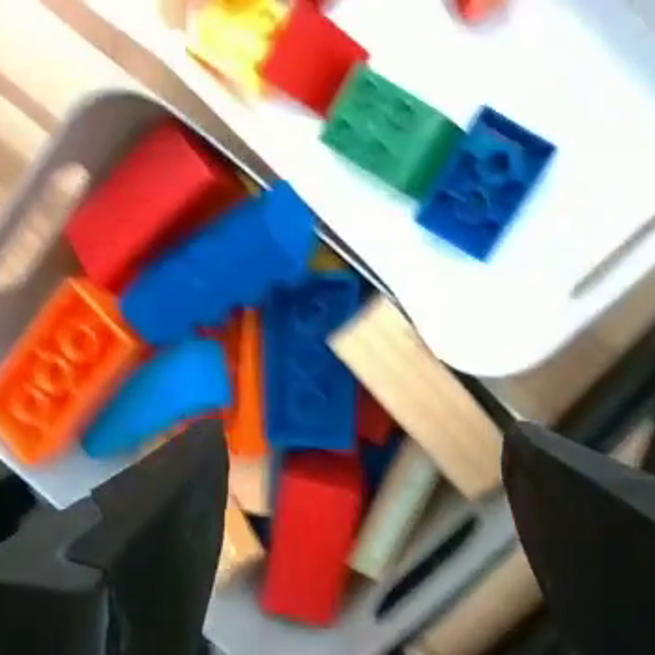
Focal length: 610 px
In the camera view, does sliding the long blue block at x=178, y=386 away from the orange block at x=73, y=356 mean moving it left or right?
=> Right.
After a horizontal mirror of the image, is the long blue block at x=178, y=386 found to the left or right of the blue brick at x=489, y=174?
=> Right.
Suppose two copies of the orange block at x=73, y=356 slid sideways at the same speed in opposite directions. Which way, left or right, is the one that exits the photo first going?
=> Left.
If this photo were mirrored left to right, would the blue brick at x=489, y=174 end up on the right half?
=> No.
